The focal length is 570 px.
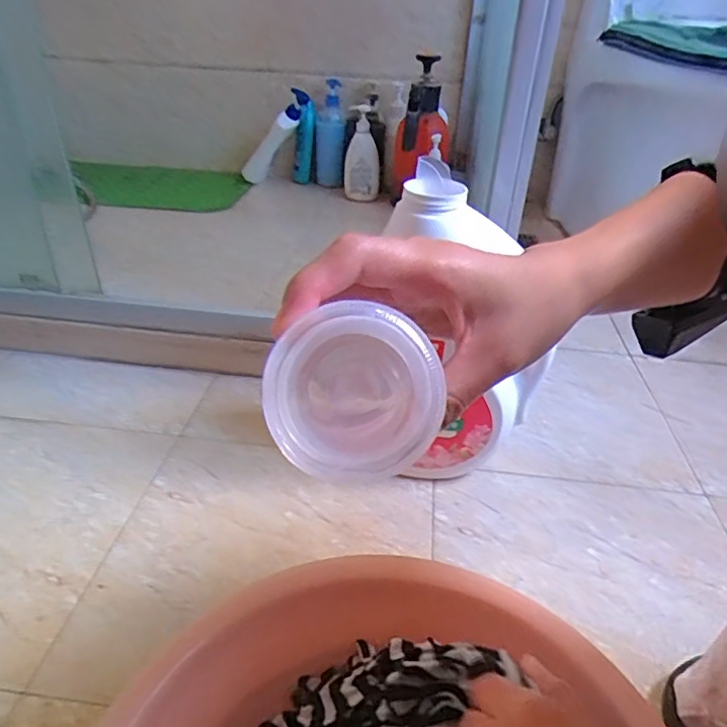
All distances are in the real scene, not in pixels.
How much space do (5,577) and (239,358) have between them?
1.182 ft

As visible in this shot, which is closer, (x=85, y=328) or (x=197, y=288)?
(x=85, y=328)

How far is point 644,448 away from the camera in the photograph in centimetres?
69.1

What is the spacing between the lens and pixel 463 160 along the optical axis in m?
1.526

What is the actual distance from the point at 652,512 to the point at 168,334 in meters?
0.631

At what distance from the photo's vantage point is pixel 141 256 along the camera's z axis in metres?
1.103

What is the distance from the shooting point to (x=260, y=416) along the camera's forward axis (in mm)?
704

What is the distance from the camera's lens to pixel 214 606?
0.491 metres

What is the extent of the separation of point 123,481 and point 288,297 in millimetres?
494

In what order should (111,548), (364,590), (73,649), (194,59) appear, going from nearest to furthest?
(364,590), (73,649), (111,548), (194,59)

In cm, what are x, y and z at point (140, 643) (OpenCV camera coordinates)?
(-18.1, 22.7, 46.0)

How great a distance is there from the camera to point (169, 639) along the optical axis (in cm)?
46.2

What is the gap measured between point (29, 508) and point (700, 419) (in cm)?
80.2

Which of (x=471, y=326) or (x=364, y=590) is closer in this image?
(x=471, y=326)

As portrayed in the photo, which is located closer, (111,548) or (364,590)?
(364,590)

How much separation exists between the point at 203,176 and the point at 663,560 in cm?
144.9

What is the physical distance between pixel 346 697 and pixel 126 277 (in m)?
0.913

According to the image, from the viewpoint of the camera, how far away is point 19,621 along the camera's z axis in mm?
472

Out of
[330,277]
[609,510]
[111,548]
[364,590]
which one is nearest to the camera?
[330,277]

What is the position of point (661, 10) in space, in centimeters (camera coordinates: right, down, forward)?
(58.7, -69.5, 111.9)

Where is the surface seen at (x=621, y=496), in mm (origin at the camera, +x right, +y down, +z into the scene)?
(281, 145, 621)

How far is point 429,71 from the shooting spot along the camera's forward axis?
130.4 cm

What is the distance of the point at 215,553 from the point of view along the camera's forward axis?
536 mm
